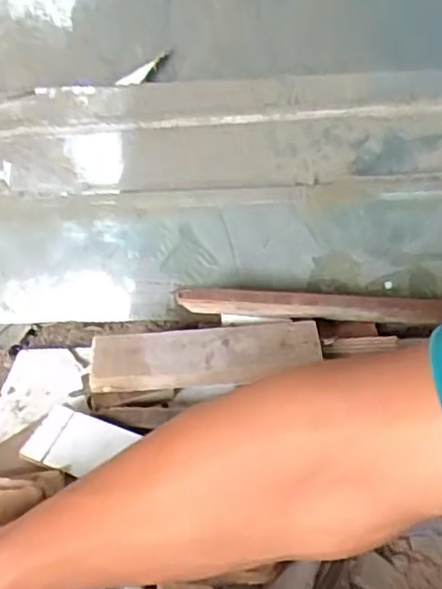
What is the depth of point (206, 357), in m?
0.590
